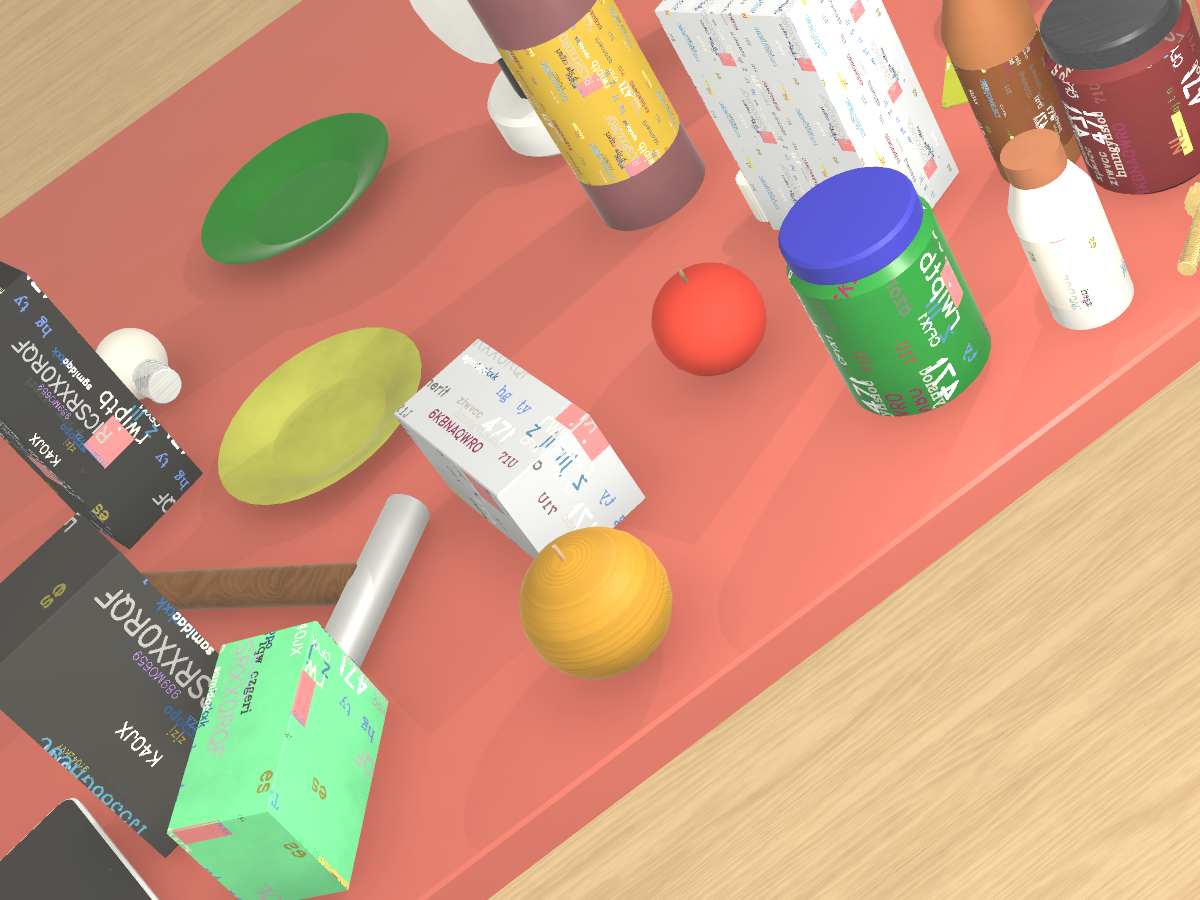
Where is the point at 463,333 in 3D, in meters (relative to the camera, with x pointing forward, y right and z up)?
(1.277, -0.088, 0.075)

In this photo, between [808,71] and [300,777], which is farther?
[808,71]

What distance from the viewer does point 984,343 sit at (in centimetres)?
102.3

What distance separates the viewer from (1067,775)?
166.5 cm

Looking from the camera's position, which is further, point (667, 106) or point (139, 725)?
point (667, 106)

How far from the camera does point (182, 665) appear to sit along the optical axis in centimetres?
103.3

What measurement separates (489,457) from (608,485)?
0.067 m

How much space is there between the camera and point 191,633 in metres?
1.030

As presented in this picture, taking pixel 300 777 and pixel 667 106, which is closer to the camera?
pixel 300 777

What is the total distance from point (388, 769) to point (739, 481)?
0.790ft

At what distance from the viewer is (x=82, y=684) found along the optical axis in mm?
1003

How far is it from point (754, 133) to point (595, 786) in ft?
1.282

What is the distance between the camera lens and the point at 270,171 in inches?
60.17

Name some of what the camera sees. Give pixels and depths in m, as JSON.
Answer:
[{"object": "bottle", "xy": [1064, 232], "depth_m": 0.972}, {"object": "box", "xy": [103, 674], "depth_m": 1.008}]

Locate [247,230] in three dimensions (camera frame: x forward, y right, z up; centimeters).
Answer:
(149.3, -26.7, 16.6)

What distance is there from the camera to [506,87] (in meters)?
1.396

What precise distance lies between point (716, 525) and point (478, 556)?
5.95 inches

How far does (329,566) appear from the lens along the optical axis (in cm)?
113.4
